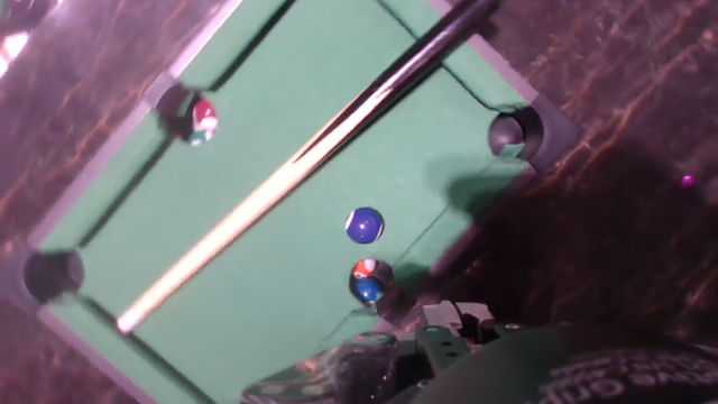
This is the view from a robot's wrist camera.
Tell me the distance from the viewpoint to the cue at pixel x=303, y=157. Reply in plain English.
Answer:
About 33.4 centimetres from the camera.
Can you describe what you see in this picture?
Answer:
A cue stick lies across a small green pool table with a few colored balls on it, and part of a dark gripper shows at the bottom of the view.
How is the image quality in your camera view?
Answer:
The image is somewhat blurry, with a pinkish-purple tint over the surroundings.
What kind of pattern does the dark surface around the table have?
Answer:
Marble-like veins
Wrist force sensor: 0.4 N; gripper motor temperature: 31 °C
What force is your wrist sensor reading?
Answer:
My wrist force sensor reads 0.4 N.
